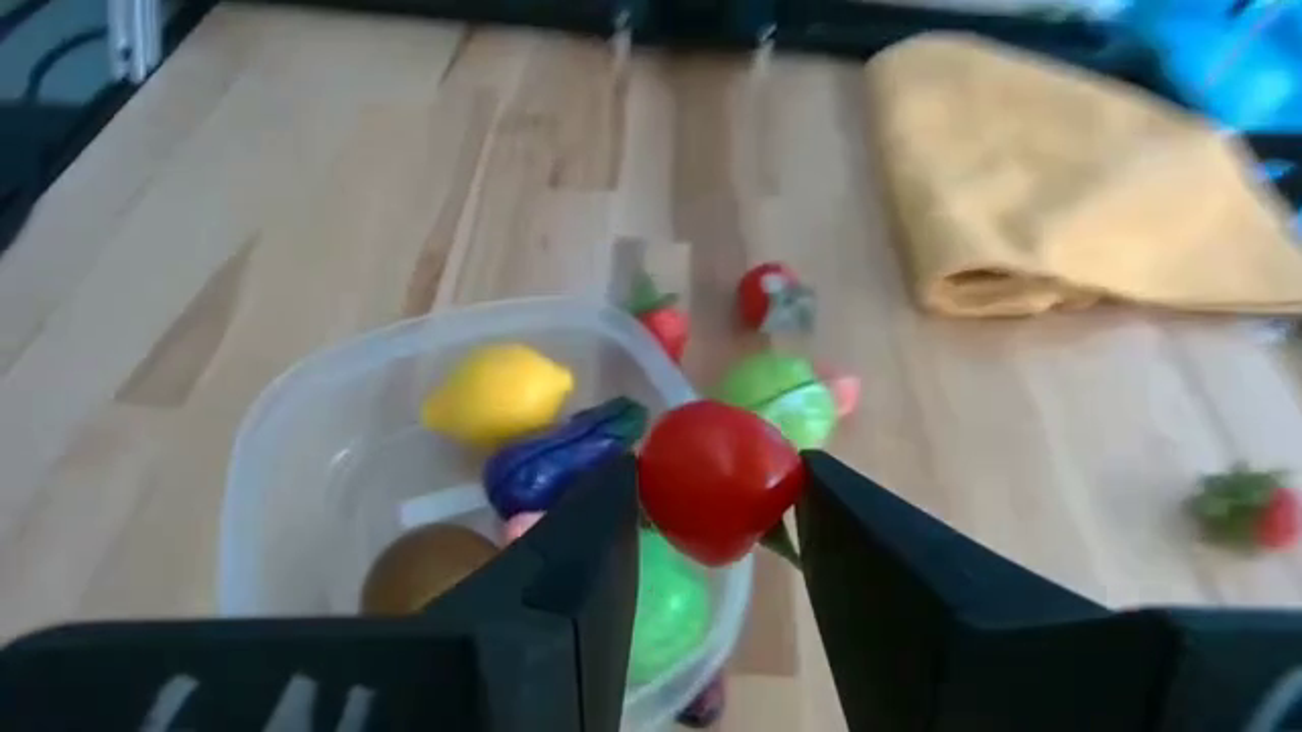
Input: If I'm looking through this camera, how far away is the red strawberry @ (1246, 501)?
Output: The depth is 279 millimetres.
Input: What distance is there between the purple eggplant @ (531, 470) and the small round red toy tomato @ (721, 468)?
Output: 152 millimetres
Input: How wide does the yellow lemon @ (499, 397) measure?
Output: Around 44 millimetres, I'd say.
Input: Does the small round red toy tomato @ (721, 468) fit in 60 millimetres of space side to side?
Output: Yes
